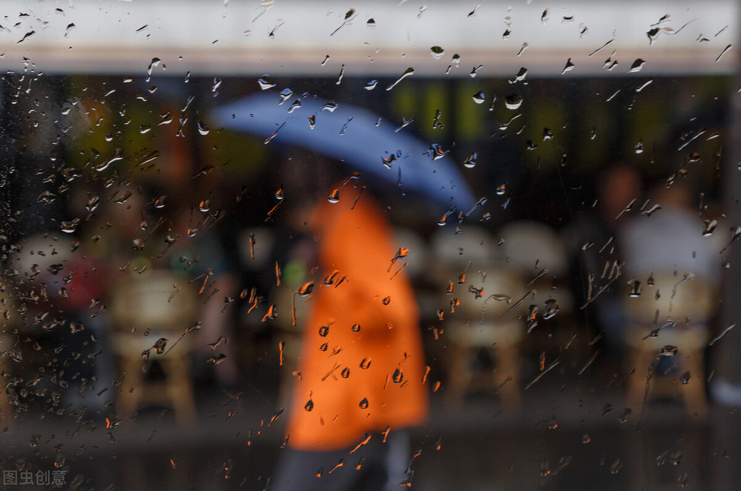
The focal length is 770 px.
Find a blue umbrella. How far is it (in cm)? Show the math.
Pixel: (349, 141)
Edge pixels: (218, 107), (474, 199)
Span in the image = √((474 − 218)² + (199 − 107)²) = 272 px
Physical span ≈ 97.3 cm
Depth = focal length × physical span ÷ span in the image = 770 × 97.3 ÷ 272 = 275.4 cm
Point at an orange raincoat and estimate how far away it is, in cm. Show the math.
Pixel: (356, 335)
Edge pixels: (354, 444), (363, 195)
Span in the image = √((363 − 354)² + (444 − 195)²) = 249 px
Physical span ≈ 90.7 cm
Depth = focal length × physical span ÷ span in the image = 770 × 90.7 ÷ 249 = 280.5 cm
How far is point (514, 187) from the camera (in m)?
2.796
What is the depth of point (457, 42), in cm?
274.3
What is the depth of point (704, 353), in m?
2.881
